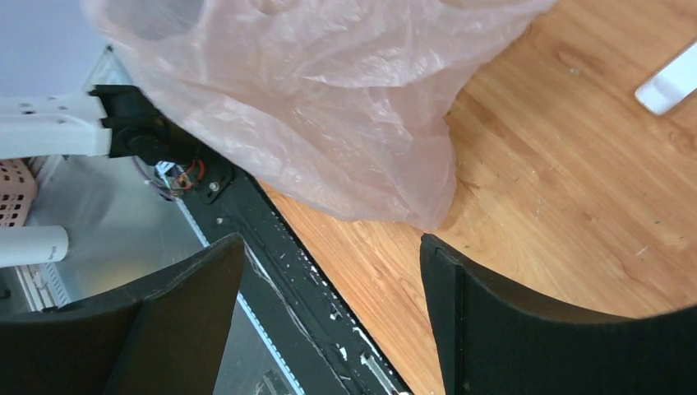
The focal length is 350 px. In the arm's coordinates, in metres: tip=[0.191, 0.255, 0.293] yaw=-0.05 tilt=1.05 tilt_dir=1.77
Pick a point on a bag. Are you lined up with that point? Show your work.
Bag: at (311, 84)
Going straight down, the gripper lands at: (437, 241)
Offset right in the image ≈ -0.079 m
Offset up in the image ≈ 0.135 m
Image right, in the arm's axes = (cos(yaw), sin(yaw)) = (cos(-0.05), sin(-0.05)) = (0.999, -0.050)
Image up, in the arm's axes = (-sin(yaw), cos(yaw)) = (0.050, 0.999)
Move = offset right × image right + offset up × image up = -0.079 × (0.999, -0.050) + 0.135 × (0.050, 0.999) = (-0.072, 0.139) m
Target = tip + move = (0.191, 0.255) + (-0.072, 0.139) = (0.119, 0.394) m
Length of the move = √((-0.072)² + 0.139²) = 0.157 m
Lined up (within 0.02 m)? 0.157 ≥ 0.02, so no
